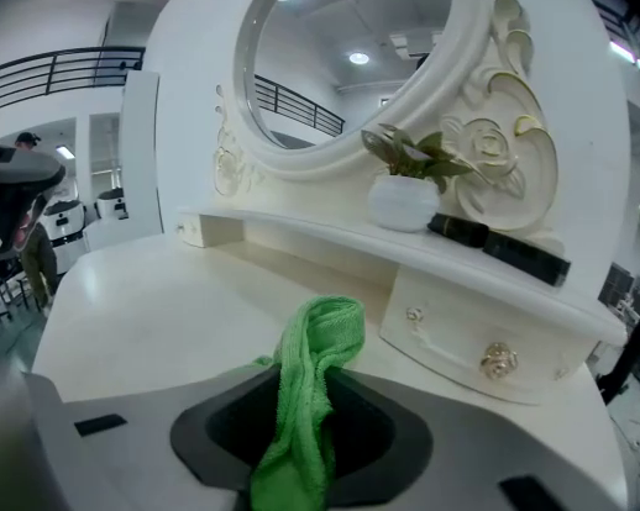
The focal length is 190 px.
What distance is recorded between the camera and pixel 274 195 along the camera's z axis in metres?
0.36

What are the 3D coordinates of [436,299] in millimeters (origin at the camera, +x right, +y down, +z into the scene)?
(80, 29, 116)

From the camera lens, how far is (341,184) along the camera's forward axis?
0.892ft

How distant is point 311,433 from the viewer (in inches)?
2.72

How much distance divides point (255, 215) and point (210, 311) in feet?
0.41

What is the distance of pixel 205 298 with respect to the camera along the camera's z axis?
19.5cm

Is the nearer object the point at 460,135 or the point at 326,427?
the point at 326,427

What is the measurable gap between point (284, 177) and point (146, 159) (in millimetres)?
1507

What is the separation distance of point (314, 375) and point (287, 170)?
1.006ft

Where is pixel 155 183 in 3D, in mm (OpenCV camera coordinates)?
(-1226, -578, 1081)

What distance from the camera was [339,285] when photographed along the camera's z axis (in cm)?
24.8

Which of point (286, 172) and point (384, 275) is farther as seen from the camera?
point (286, 172)

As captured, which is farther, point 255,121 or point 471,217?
point 255,121

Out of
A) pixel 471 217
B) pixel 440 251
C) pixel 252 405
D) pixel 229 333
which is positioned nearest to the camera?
pixel 252 405

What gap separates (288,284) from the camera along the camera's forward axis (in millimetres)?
243

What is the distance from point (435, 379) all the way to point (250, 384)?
0.13 meters

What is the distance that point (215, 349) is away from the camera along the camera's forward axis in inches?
5.05

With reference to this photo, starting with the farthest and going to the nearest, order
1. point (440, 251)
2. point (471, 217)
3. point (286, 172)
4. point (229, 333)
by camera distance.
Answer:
point (286, 172), point (471, 217), point (229, 333), point (440, 251)

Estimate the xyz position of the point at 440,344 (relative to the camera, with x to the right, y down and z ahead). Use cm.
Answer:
(8.9, 6.3, 11.5)

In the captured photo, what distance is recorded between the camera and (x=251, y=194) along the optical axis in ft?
1.30

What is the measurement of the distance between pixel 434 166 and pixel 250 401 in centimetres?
20.1

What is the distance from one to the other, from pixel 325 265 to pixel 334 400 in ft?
0.77

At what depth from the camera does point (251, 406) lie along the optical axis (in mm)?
63
